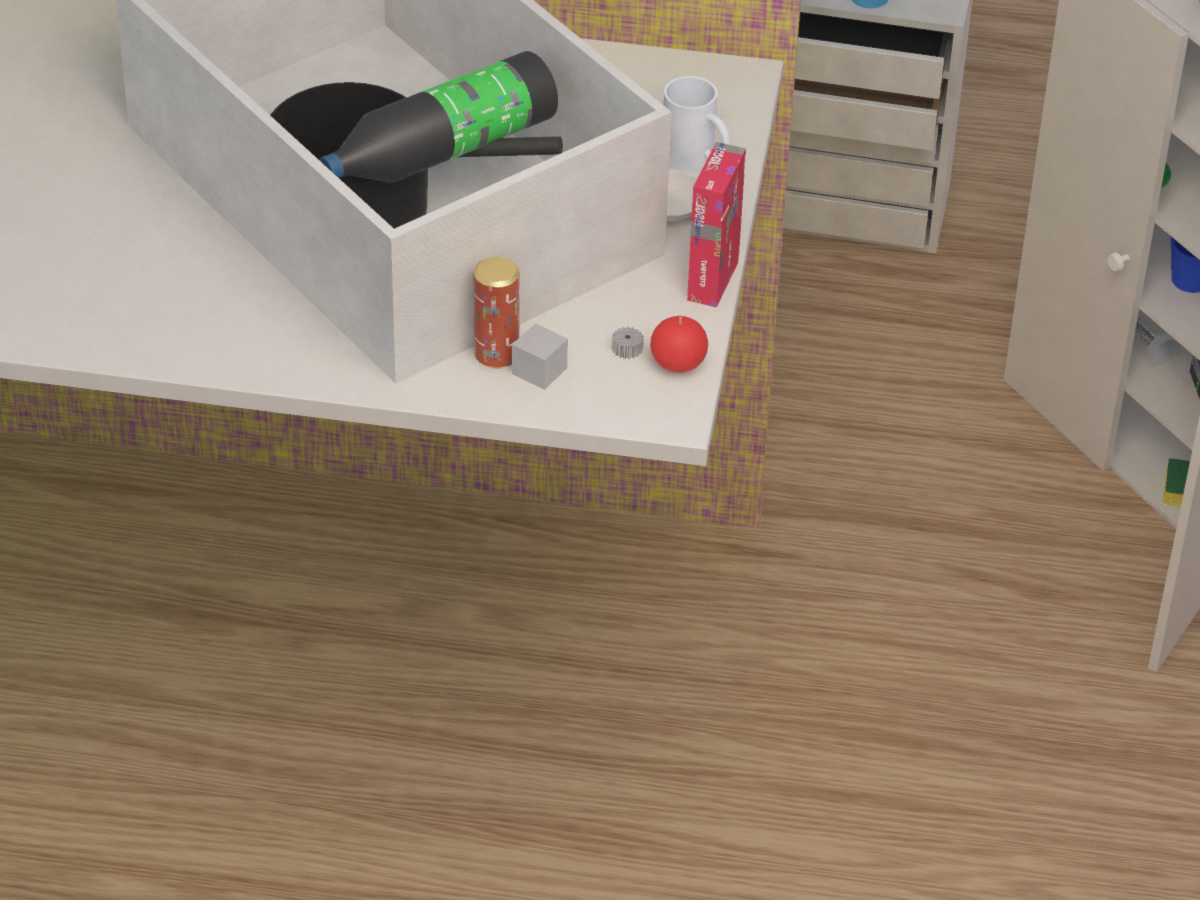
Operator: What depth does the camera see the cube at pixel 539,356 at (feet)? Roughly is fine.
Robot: about 12 ft
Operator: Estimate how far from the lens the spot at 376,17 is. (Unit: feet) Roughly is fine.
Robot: about 14 ft
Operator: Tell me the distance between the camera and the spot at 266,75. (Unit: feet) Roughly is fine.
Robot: about 14 ft
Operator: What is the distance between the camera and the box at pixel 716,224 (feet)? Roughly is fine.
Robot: about 12 ft
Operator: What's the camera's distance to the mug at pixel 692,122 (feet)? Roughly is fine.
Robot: about 13 ft
